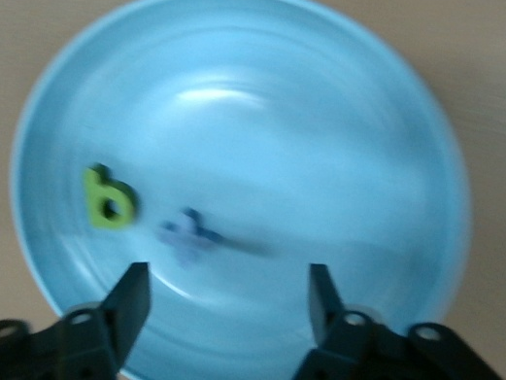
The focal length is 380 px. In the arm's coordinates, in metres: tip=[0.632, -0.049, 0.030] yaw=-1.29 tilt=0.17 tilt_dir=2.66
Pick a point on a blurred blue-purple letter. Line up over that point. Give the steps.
Blurred blue-purple letter: pixel (193, 236)
Where the gripper would land: (237, 261)
Offset right in the image: about -0.022 m
Offset up in the image: about 0.014 m
Image right, in the arm's axes = (cos(yaw), sin(yaw)) = (cos(-1.29), sin(-1.29)) = (0.277, -0.961)
Image up, in the arm's axes = (-sin(yaw), cos(yaw)) = (0.961, 0.277)
Move = offset right * image right + offset up * image up = -0.022 * (0.277, -0.961) + 0.014 * (0.961, 0.277) = (0.007, 0.025) m
Target = tip + move = (0.632, -0.049) + (0.007, 0.025) = (0.639, -0.024) m
Length of the move = sqrt(0.007^2 + 0.025^2) = 0.026 m
Lined up to begin with (within 0.02 m)? 0.026 >= 0.02, so no
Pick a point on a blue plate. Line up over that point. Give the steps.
Blue plate: pixel (278, 108)
Where the gripper would land: (237, 261)
Offset right in the image: about 0.021 m
Offset up in the image: about 0.078 m
Image right, in the arm's axes = (cos(yaw), sin(yaw)) = (cos(-1.29), sin(-1.29)) = (0.277, -0.961)
Image up, in the arm's axes = (-sin(yaw), cos(yaw)) = (0.961, 0.277)
Move = offset right * image right + offset up * image up = 0.021 * (0.277, -0.961) + 0.078 * (0.961, 0.277) = (0.081, 0.001) m
Target = tip + move = (0.632, -0.049) + (0.081, 0.001) = (0.713, -0.048) m
Length of the move = sqrt(0.081^2 + 0.001^2) = 0.081 m
Lined up to begin with (within 0.02 m)? 0.081 >= 0.02, so no
